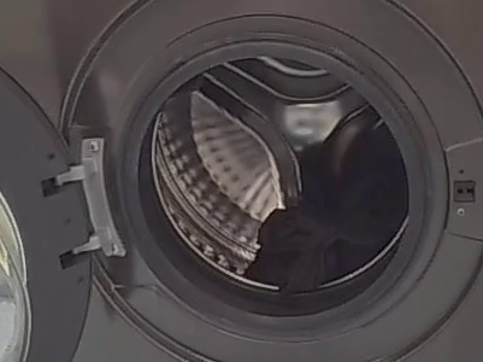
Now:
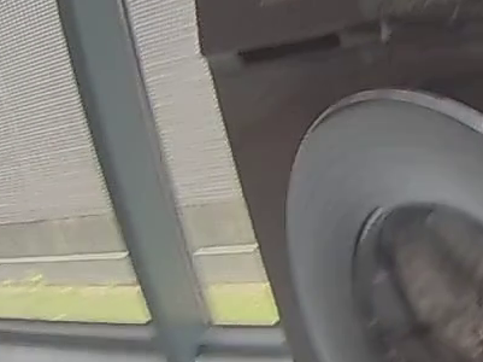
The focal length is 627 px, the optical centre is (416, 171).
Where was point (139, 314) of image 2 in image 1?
out of view
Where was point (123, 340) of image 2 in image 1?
out of view
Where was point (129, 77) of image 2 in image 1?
out of view
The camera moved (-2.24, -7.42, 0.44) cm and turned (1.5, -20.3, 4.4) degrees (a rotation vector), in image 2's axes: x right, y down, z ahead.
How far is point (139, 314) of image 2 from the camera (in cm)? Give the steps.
Same point in image 1: out of view, so can't triangulate
Depth ~ 173.3 cm
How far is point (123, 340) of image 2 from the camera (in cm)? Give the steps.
Same point in image 1: out of view, so can't triangulate
Depth ~ 169.5 cm
